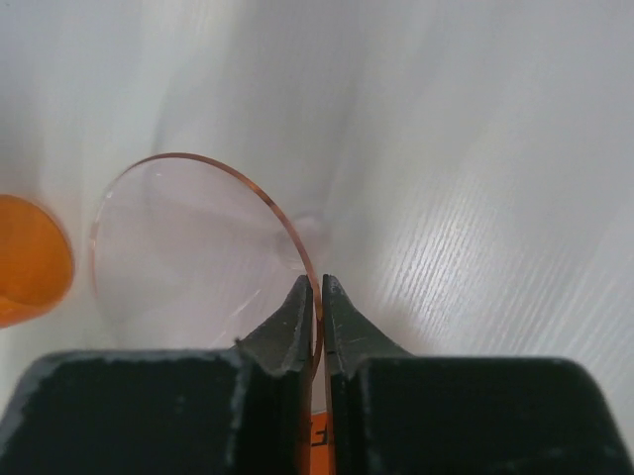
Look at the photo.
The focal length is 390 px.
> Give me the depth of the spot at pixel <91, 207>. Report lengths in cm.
~25.5 centimeters
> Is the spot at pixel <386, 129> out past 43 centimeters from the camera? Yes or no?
No
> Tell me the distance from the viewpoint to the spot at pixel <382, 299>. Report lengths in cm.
~24.2 centimeters
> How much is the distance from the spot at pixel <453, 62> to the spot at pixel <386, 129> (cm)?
~4.8 centimeters
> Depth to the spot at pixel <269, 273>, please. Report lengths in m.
~0.236 meters
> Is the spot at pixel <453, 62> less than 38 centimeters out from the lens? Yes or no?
Yes
